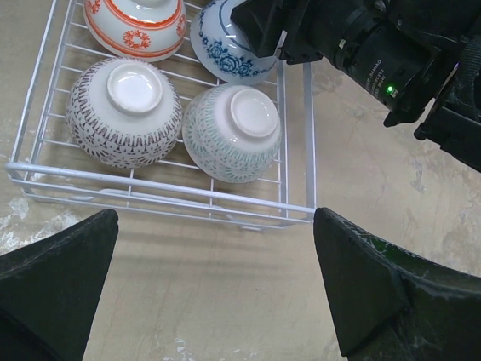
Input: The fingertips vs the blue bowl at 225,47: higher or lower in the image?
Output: Lower.
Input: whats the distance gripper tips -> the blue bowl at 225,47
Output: 10.5 in.
